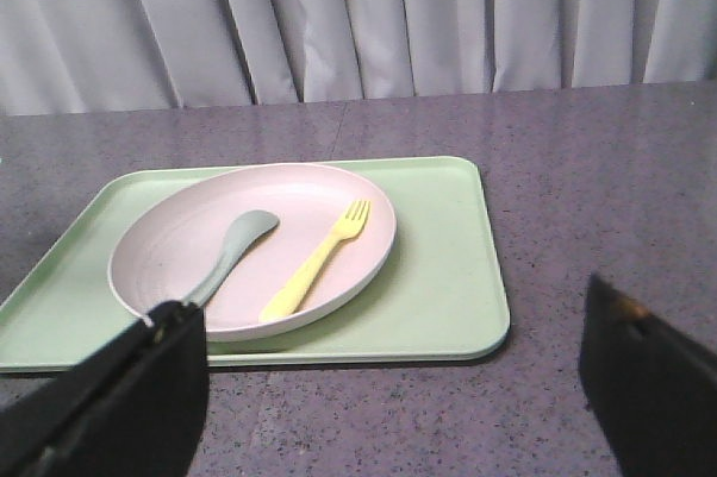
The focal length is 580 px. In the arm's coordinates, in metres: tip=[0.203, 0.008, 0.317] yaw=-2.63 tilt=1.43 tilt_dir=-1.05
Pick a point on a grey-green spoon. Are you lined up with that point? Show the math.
Grey-green spoon: at (250, 226)
Spot straight below the gripper: below the image
Gap right in the image ≈ -0.137 m
Gap up in the image ≈ 0.337 m
Image right, in the arm's axes = (cos(yaw), sin(yaw)) = (cos(-2.63), sin(-2.63)) = (-0.872, -0.490)
Image up, in the arm's axes = (-sin(yaw), cos(yaw)) = (0.490, -0.872)
Move = gap right · image right + gap up · image up = -0.137 · (-0.872, -0.490) + 0.337 · (0.490, -0.872) = (0.285, -0.227) m
Target = tip + move = (0.203, 0.008) + (0.285, -0.227) = (0.488, -0.219) m
Distance to move = √(0.285² + (-0.227)²) = 0.364 m
Lined up (within 0.02 m)? 0.364 ≥ 0.02, so no
